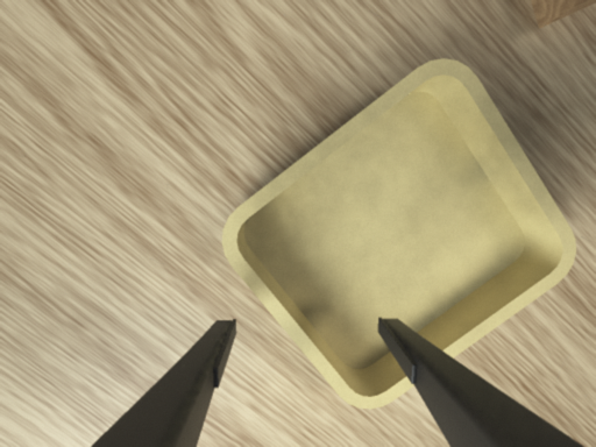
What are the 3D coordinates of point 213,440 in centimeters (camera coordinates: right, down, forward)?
(-4.7, 12.1, 15.9)

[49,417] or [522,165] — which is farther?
[49,417]

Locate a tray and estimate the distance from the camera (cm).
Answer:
(402, 232), 14.5 cm

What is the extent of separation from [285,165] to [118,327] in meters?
0.120

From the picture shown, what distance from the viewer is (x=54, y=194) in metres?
0.139

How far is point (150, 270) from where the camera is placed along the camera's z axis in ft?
0.477

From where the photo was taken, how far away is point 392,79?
13.8cm

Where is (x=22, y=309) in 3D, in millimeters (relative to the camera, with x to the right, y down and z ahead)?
(-140, 43, 145)

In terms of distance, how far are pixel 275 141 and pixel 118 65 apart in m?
0.079

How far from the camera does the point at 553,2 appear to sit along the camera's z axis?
12.8cm

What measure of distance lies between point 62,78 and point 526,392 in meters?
0.292

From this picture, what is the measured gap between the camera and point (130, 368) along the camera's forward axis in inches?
5.97

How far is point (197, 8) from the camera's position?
131 millimetres

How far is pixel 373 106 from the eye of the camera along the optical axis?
0.117 m

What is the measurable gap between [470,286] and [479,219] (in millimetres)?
36

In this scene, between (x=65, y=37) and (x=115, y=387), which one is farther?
(x=115, y=387)

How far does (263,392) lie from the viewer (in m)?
0.157
